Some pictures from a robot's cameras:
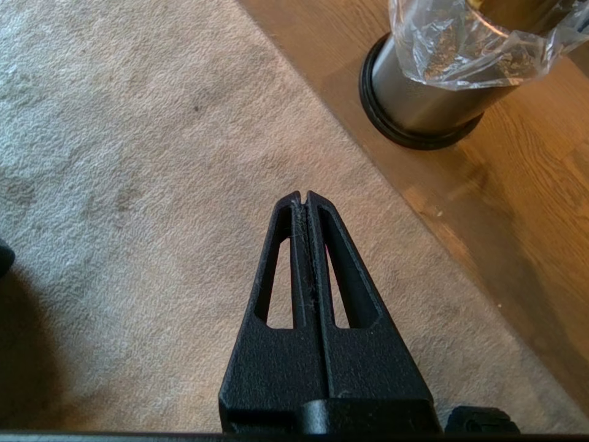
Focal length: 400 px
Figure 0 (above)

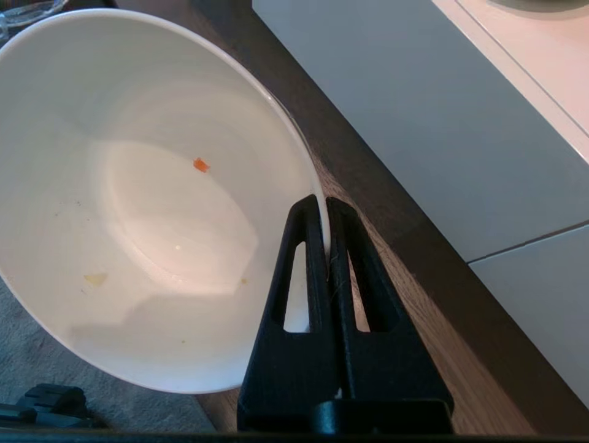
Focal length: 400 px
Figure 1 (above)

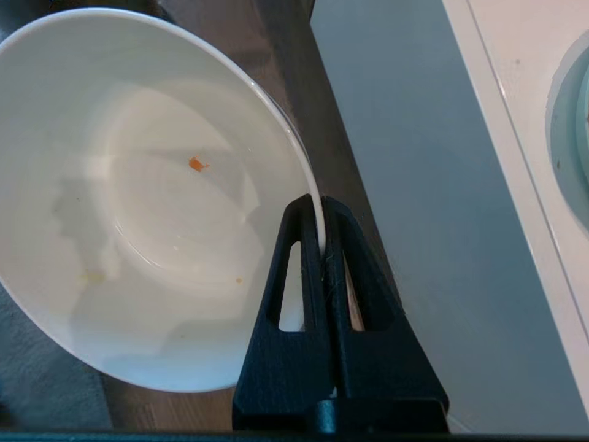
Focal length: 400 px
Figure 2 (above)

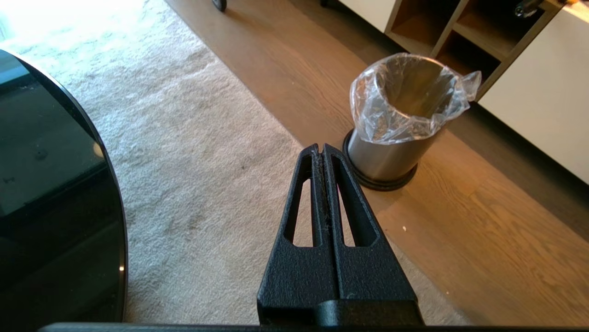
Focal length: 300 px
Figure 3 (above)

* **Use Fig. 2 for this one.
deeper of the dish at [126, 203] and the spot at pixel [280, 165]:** The dish at [126, 203]
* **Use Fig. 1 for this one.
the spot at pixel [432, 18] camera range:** 385 millimeters
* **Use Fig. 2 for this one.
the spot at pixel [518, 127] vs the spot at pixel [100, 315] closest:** The spot at pixel [100, 315]
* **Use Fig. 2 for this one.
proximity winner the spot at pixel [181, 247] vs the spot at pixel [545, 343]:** The spot at pixel [181, 247]
